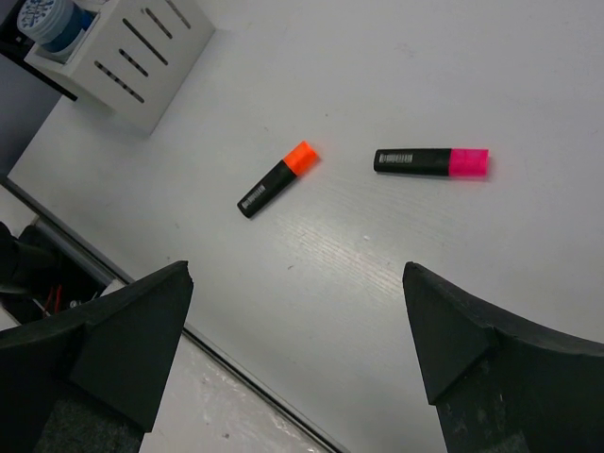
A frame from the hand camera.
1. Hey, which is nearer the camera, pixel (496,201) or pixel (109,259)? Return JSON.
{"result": "pixel (496,201)"}
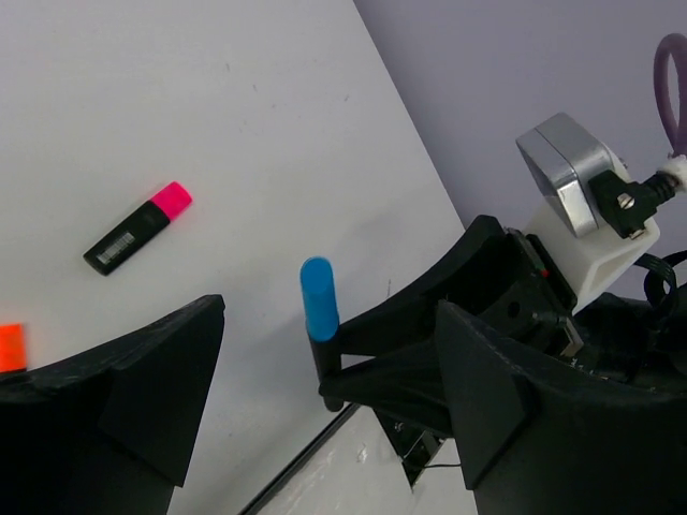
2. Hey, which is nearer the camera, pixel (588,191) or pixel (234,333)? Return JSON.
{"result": "pixel (588,191)"}
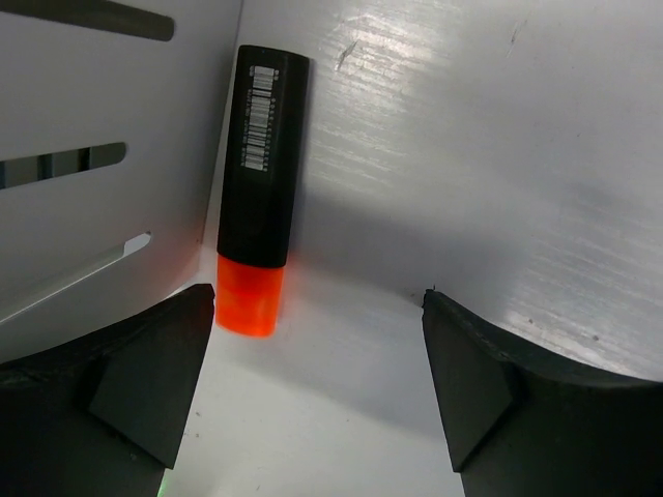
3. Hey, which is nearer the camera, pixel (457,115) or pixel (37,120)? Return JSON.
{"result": "pixel (37,120)"}
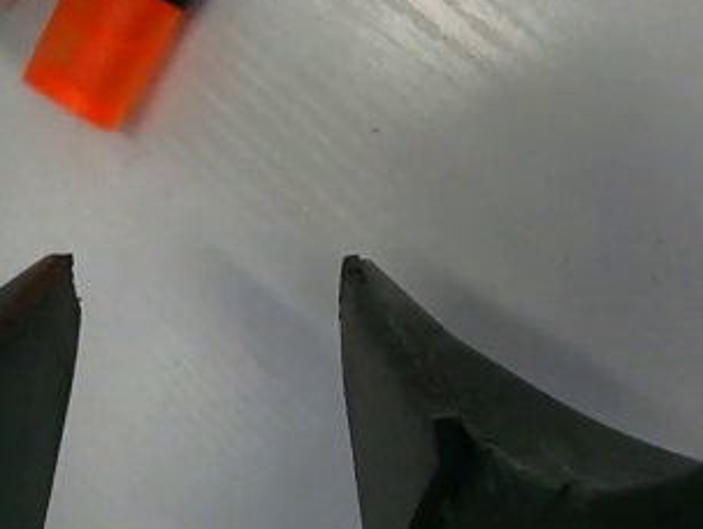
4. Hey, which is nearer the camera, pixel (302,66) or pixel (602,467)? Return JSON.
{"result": "pixel (602,467)"}
